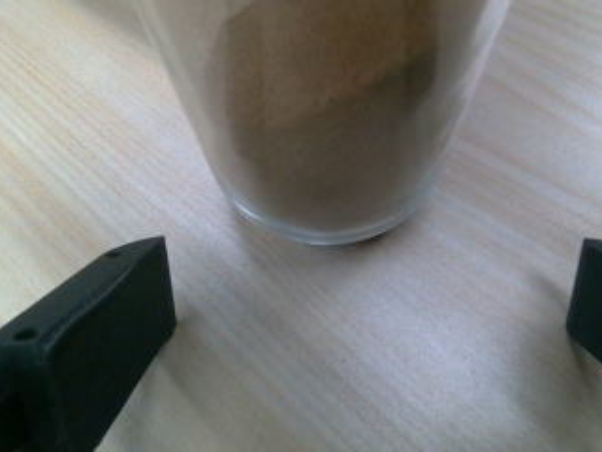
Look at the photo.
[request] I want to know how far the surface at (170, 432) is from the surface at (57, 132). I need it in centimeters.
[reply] 11.9cm
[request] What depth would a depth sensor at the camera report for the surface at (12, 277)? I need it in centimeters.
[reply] 13.6cm
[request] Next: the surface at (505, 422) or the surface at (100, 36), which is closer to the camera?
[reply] the surface at (505, 422)
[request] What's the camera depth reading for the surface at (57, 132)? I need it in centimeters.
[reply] 16.3cm
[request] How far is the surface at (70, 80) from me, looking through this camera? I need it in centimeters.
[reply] 17.5cm
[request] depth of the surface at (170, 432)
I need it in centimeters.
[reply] 11.2cm
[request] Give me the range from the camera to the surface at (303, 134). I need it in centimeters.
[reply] 8.7cm
